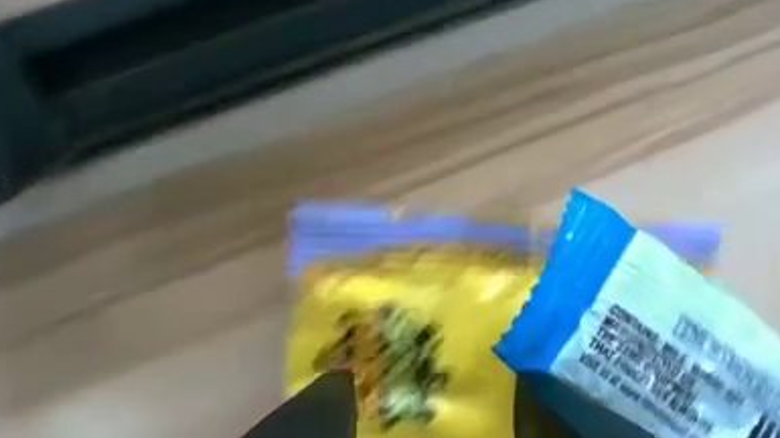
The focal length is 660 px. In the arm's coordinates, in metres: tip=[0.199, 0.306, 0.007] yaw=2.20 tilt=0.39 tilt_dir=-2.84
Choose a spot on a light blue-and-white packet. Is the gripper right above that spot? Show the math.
Light blue-and-white packet: pixel (606, 323)
Where the gripper would land: (439, 401)
Offset right in the picture: about 0.025 m
Offset up in the picture: about 0.014 m
Picture right, in the arm's axes = (cos(yaw), sin(yaw)) = (cos(2.20), sin(2.20)) = (-0.589, 0.808)
Picture up, in the arm's axes = (-sin(yaw), cos(yaw)) = (-0.808, -0.589)
Move = offset right * picture right + offset up * picture up = 0.025 * (-0.589, 0.808) + 0.014 * (-0.808, -0.589) = (-0.026, 0.012) m
Target = tip + move = (0.199, 0.306) + (-0.026, 0.012) = (0.173, 0.318) m
Distance to move = sqrt((-0.026)^2 + 0.012^2) = 0.029 m
Lined up (within 0.02 m)? 0.029 >= 0.02, so no
